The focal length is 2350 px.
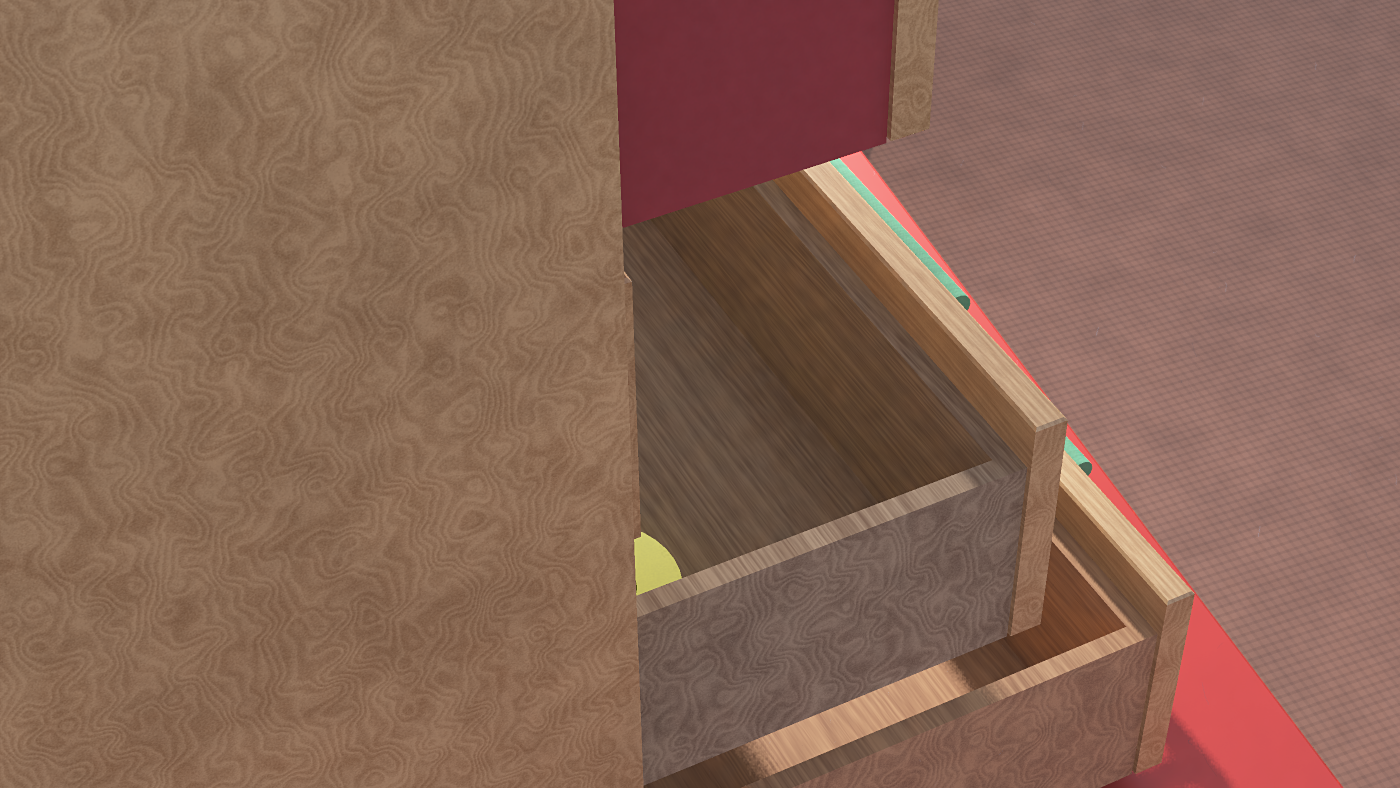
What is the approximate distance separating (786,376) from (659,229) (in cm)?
10.7

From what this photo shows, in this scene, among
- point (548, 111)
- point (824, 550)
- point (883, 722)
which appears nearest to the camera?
point (548, 111)

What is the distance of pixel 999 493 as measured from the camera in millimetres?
744

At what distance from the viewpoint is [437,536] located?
1.974ft

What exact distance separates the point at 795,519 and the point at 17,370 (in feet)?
1.234

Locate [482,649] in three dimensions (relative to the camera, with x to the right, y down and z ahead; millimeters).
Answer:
(-59, 69, 637)

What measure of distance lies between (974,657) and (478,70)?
1.577 feet

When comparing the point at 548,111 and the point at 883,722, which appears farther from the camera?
the point at 883,722

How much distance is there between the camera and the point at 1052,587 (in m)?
0.887

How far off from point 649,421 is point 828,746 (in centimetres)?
14.6

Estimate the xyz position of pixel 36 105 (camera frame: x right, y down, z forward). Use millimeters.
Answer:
(-133, -58, 470)

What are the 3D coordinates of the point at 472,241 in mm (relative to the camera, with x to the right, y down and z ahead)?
(-53, -35, 546)

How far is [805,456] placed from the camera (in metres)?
0.857

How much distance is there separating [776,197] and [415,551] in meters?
0.286

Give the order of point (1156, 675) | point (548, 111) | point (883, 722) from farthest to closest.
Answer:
point (883, 722), point (1156, 675), point (548, 111)

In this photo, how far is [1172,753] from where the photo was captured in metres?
0.920

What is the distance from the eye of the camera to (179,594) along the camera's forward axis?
0.572m

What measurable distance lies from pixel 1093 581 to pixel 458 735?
0.296 meters

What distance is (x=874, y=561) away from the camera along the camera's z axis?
2.411 ft

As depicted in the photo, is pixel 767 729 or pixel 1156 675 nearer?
pixel 767 729

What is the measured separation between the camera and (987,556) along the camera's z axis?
2.500ft

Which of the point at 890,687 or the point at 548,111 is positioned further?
the point at 890,687

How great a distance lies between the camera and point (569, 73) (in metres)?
0.529
